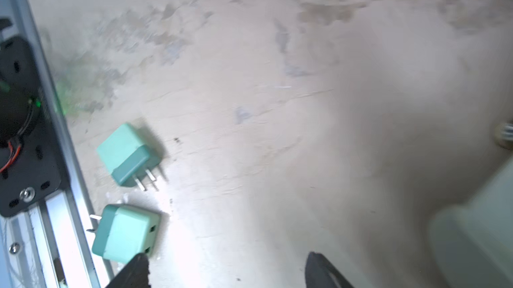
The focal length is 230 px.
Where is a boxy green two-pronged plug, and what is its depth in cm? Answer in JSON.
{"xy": [129, 158], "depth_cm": 21.0}
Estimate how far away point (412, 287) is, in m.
0.185
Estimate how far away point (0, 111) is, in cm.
21.6
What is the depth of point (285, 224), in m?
0.206
